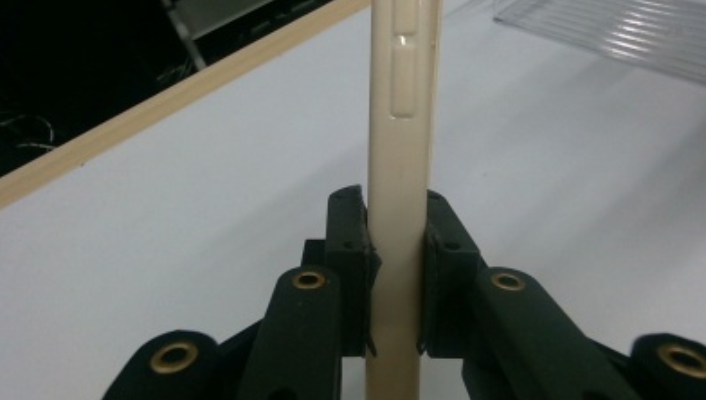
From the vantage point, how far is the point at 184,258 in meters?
0.247

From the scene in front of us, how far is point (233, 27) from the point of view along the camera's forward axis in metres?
2.009

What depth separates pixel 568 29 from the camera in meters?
0.314

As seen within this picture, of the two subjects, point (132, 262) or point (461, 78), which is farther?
point (461, 78)

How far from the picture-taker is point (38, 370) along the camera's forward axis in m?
0.216

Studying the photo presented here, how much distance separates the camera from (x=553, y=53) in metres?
0.302

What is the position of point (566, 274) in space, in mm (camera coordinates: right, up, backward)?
(104, -36, -190)

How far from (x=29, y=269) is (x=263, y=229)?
0.174 meters

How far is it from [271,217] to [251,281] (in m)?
0.047

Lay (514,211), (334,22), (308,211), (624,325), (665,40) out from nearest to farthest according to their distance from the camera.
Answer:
(624,325), (514,211), (308,211), (665,40), (334,22)

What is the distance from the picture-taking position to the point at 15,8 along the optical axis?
1.218 meters

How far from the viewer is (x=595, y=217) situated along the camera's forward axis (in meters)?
0.207

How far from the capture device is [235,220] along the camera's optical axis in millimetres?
259

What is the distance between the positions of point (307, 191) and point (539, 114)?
16.5 cm

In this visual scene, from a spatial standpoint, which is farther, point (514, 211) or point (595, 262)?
point (514, 211)

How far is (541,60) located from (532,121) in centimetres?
7.2

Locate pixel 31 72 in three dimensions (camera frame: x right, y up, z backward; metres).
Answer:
(-1.126, 0.445, -1.341)

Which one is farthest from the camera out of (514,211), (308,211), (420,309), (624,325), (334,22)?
(334,22)

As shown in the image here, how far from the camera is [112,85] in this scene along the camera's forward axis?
4.914 feet

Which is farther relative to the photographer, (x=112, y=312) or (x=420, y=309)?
(x=112, y=312)

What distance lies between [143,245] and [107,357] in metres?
0.074

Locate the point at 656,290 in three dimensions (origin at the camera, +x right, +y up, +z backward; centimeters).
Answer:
(13.7, -4.1, -17.7)

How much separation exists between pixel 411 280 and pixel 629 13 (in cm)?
35.1
